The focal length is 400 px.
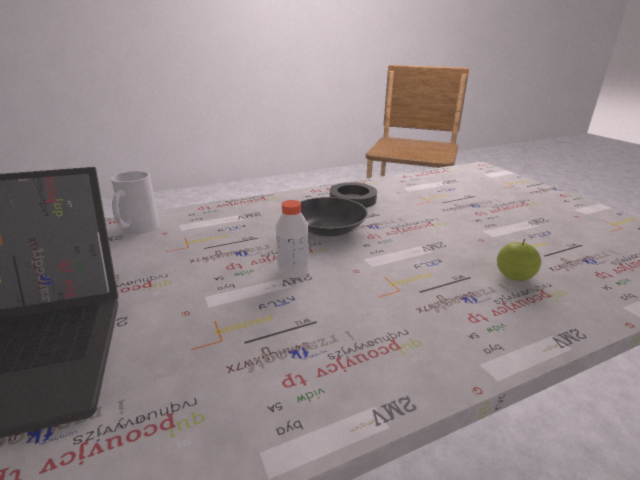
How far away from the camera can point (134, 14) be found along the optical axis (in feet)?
7.697

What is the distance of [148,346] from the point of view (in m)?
0.510

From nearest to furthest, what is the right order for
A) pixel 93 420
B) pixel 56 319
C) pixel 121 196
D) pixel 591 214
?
pixel 93 420 < pixel 56 319 < pixel 121 196 < pixel 591 214

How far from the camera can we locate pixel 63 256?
55.5cm

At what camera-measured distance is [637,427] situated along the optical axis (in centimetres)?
116.5

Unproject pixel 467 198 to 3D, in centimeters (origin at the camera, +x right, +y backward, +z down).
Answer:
(35.7, -97.2, -10.0)

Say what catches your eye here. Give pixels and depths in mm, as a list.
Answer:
- bottle [292,241]: 622 mm
- bowl [332,215]: 856 mm
- mug [134,202]: 760 mm

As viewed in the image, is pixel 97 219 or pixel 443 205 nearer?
pixel 97 219

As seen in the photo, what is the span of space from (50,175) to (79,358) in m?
0.249

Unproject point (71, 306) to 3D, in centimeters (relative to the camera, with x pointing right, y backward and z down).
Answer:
(-34.7, -56.2, 9.3)

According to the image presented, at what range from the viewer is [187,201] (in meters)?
2.666

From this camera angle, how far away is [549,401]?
1244mm

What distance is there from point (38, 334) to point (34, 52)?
2.408 meters

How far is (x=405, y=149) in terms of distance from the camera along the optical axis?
2.121 metres

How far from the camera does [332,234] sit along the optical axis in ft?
2.470

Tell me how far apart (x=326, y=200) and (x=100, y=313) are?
19.03 inches

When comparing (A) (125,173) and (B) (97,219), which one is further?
(A) (125,173)

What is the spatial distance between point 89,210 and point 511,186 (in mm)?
962
